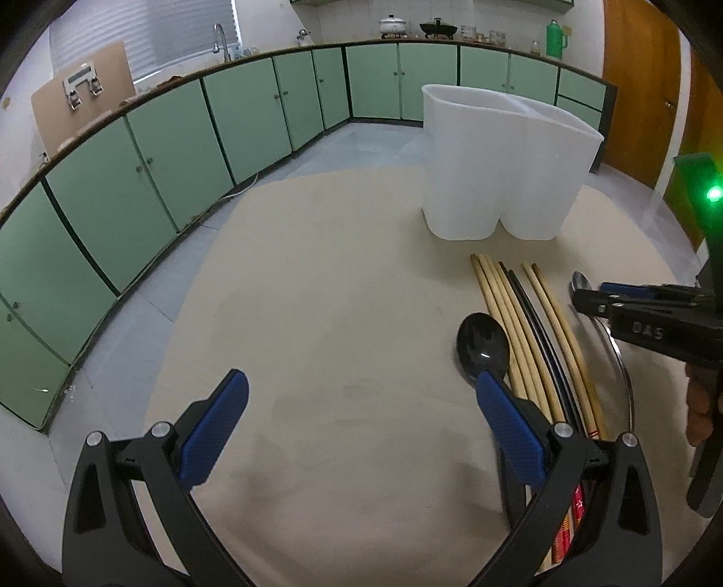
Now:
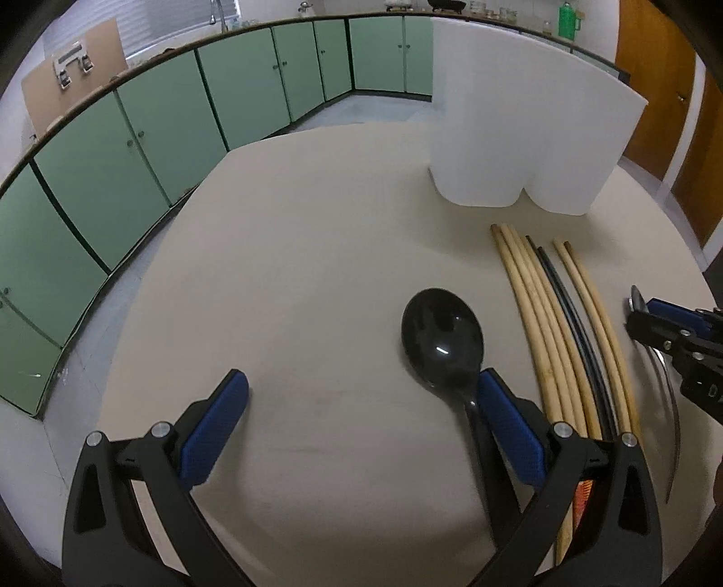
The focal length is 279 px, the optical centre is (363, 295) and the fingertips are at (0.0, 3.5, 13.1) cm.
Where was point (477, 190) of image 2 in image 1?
[461, 227]
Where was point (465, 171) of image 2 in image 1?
[451, 214]
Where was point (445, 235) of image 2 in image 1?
[434, 265]
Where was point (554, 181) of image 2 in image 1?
[523, 216]
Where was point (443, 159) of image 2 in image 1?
[435, 204]
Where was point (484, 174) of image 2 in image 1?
[465, 216]
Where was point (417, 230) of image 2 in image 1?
[411, 262]
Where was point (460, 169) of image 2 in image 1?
[447, 213]
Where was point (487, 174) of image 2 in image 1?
[468, 216]
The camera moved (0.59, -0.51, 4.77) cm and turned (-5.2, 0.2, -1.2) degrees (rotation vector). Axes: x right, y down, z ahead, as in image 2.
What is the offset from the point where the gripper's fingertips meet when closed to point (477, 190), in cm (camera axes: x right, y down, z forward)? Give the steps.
Same point in image 1: (461, 227)
Lens distortion: too large to triangulate
Estimated depth: about 15.3 cm
Right of the camera: about 7.0 cm
Down from the camera: about -6.5 cm
From the fingertips = (right, down, depth) - fingertips = (7.0, -6.5, 15.3) - (0.0, 3.5, 13.1) = (7.0, -10.0, 2.2) cm
Between the fingers? no
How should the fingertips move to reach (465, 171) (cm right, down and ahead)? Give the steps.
Same point in image 1: (451, 214)
Lens distortion: too large to triangulate
Estimated depth: about 14.5 cm
Right of the camera: about 6.0 cm
Down from the camera: about -7.4 cm
From the fingertips = (right, down, depth) - fingertips = (6.0, -7.4, 14.5) - (0.0, 3.5, 13.1) = (6.0, -10.9, 1.4) cm
Between the fingers? no
